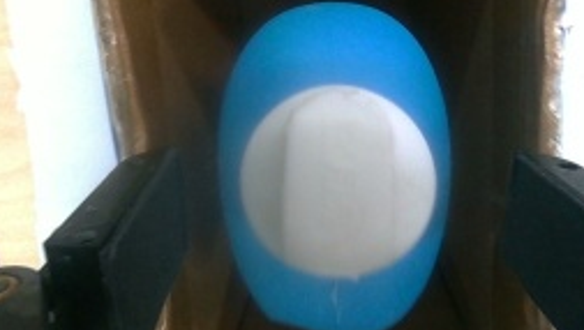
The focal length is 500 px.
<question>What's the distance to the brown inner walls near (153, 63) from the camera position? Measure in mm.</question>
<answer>130 millimeters</answer>
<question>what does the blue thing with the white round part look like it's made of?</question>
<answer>it looks like it's made of plastic.</answer>
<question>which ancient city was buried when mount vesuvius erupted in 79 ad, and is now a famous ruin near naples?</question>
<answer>that was pompeii, though nearby herculaneum was buried too.</answer>
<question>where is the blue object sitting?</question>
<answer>inside what looks like a cardboard box</answer>
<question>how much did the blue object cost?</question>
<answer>i can't tell its price from the photo.</answer>
